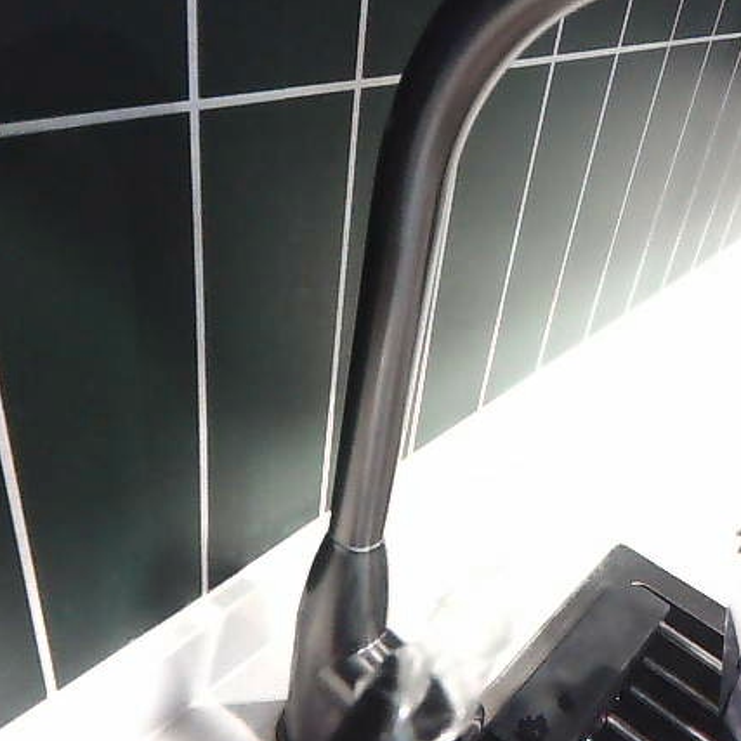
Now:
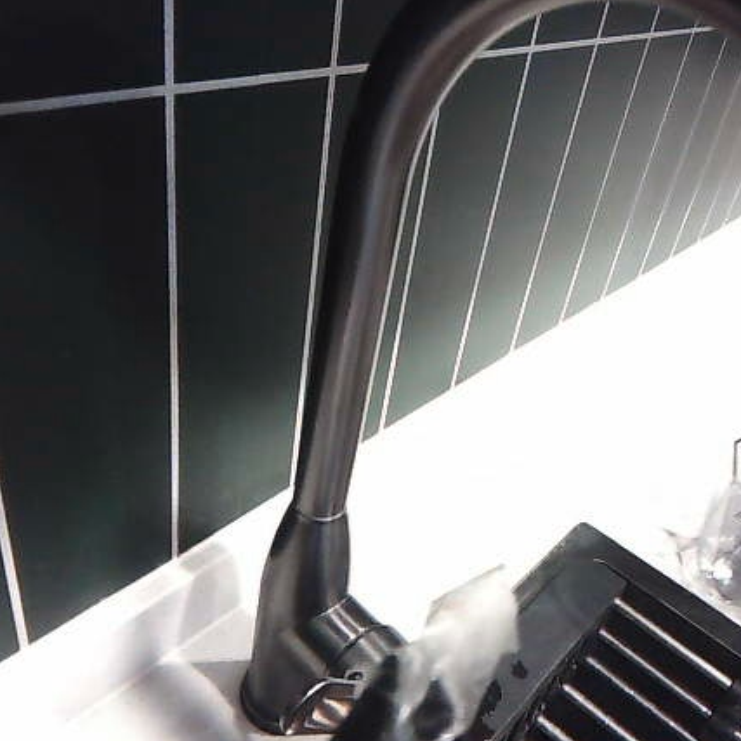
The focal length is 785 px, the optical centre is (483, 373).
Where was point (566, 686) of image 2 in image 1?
[610, 717]
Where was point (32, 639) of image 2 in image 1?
[60, 685]
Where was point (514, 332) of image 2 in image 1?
[540, 349]
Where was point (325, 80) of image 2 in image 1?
[350, 94]
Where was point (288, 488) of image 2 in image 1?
[319, 518]
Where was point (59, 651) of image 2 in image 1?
[88, 696]
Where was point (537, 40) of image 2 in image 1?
[559, 50]
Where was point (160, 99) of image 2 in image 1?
[184, 115]
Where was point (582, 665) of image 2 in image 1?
[626, 695]
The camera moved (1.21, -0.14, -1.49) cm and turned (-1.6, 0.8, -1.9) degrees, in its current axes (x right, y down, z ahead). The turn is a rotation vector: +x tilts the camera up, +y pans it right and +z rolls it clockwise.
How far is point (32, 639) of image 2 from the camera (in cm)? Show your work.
Same point in image 1: (60, 685)
Lens distortion: small
Corrected for the turn = (60, 685) rotated by (1.6, -0.8, 1.9) degrees = (40, 648)
Disparity in y = 648 - 639 = 9 px, too small to triangulate
Depth by eye ≈ 34.8 cm
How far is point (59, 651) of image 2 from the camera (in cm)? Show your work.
Same point in image 1: (88, 696)
Lens distortion: small
Corrected for the turn = (88, 696) rotated by (1.6, -0.8, 1.9) degrees = (68, 660)
Disparity in x = 68 - 59 = 9 px, too small to triangulate
Depth by eye ≈ 35.5 cm
